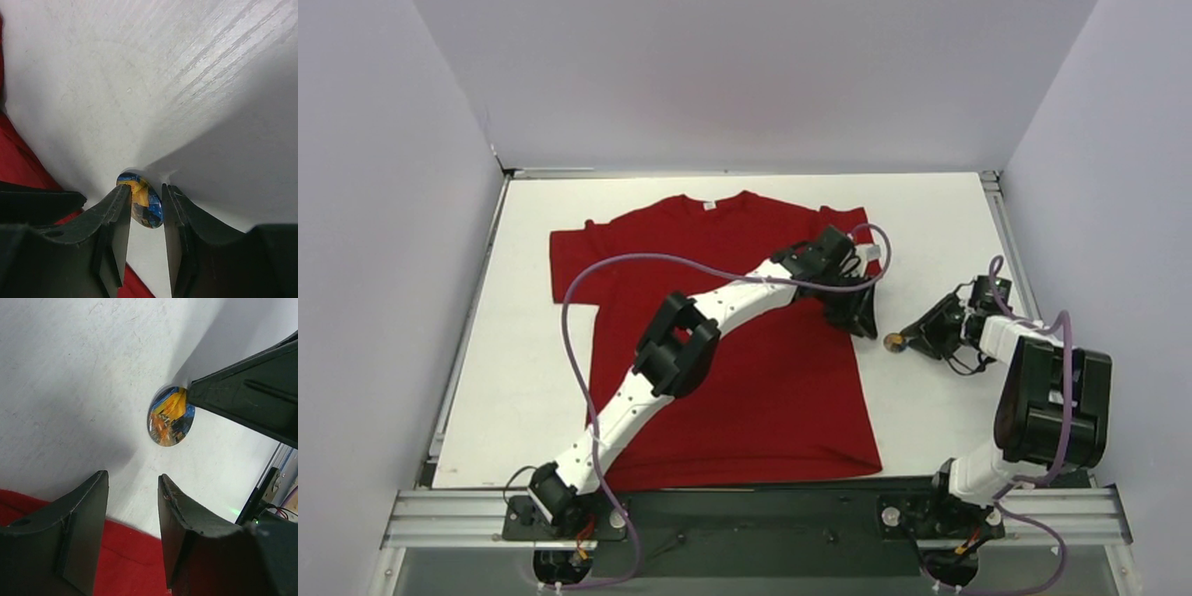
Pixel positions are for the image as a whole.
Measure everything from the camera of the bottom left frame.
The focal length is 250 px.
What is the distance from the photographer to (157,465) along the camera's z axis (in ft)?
0.607

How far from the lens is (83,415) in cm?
12.7

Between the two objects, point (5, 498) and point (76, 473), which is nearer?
point (5, 498)

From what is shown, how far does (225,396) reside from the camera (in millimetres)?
155

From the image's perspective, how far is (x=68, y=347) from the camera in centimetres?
11.1

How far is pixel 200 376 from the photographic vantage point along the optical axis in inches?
7.54

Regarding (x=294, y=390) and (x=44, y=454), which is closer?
(x=44, y=454)

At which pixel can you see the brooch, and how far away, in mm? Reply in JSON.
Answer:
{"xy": [170, 416], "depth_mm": 175}

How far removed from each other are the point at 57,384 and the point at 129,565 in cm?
15.2

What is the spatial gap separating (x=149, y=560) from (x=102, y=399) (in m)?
0.153

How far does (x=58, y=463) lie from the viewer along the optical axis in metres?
0.125

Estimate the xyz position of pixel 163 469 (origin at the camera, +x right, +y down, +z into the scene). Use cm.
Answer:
(1.1, 1.8, 19.3)

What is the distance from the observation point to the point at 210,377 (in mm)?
155

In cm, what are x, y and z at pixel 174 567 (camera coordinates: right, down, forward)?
(0.8, 3.6, 7.3)

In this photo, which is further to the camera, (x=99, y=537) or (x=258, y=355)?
(x=258, y=355)

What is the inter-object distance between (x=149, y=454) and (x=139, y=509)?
0.045 m

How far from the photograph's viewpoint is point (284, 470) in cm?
46.2

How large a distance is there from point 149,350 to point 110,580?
6.53 inches
